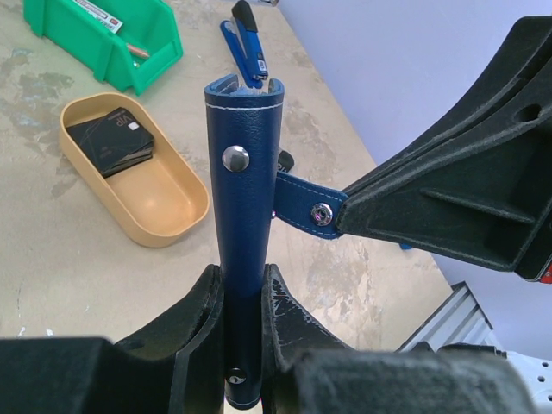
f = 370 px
- Which is nearer to the camera, would you say: point (186, 65) or point (78, 192)?
- Point (78, 192)
- If I'm looking through this camera, how far away is point (206, 233)? No need to be exact.
- About 47 centimetres
- Estimate depth: point (447, 145). No need to be exact.
- About 15 centimetres
- Tell me how far into the scene point (441, 134) sits, measured from the camera. No need to be exact.
- About 15 centimetres
- For point (327, 270) and point (167, 171), whose distance to the camera is larger?
- Point (327, 270)
